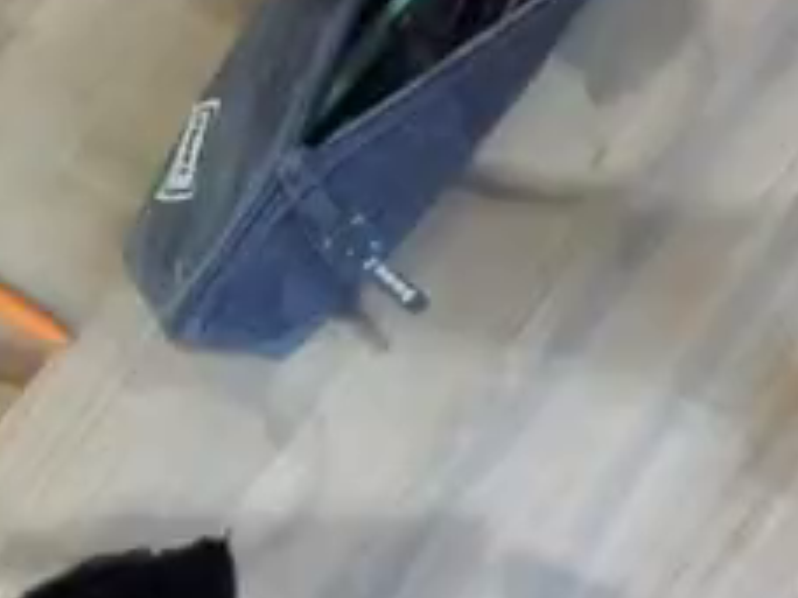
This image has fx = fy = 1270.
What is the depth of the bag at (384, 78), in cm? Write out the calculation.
Real size ≈ 9.2 cm
Edges: (256, 7), (486, 135)
Apparent size = √((486 - 256)² + (135 - 7)²) = 263 px
Distance = focal length · real size / apparent size = 1270 · 9.2 / 263 = 44.4 cm
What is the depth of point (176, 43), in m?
0.50
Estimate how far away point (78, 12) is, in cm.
50.1
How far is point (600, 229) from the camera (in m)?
0.50
